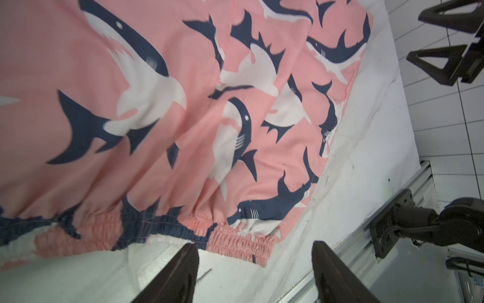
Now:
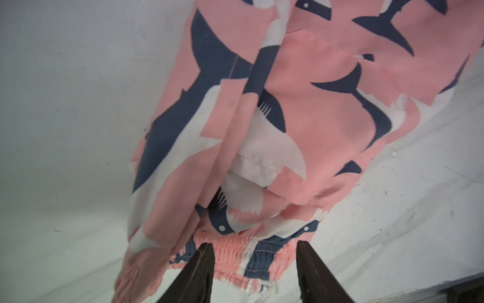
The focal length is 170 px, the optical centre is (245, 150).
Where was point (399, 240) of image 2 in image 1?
[324, 201]
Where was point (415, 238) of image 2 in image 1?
[334, 195]
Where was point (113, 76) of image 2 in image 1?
out of view
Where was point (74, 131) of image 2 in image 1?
out of view
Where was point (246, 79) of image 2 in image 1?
moved
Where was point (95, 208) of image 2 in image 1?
out of view
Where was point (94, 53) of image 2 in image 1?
out of view
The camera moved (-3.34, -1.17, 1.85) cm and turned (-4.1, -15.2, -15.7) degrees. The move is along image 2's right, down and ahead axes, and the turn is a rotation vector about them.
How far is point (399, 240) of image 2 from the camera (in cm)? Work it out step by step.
Same point in image 1: (324, 201)
Lens distortion: small, but non-square pixels can throw off triangulation
Depth by eye ~ 23.6 cm
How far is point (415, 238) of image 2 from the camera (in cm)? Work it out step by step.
Same point in image 1: (334, 195)
Lens distortion: small, but non-square pixels can throw off triangulation
Depth by eye ~ 24.4 cm
